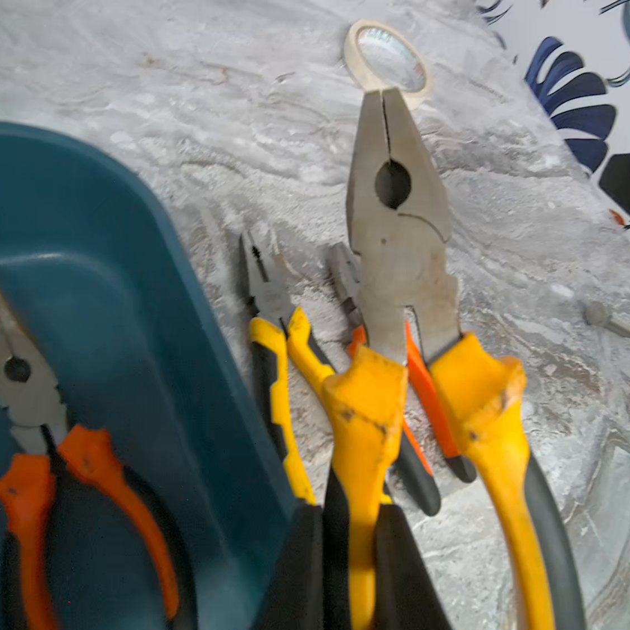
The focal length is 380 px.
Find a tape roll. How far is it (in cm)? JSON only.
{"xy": [382, 59], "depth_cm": 38.5}
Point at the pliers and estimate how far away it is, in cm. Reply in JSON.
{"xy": [49, 441], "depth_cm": 14.6}
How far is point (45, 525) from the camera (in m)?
0.143
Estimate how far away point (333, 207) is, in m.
0.278
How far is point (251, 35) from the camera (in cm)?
31.0
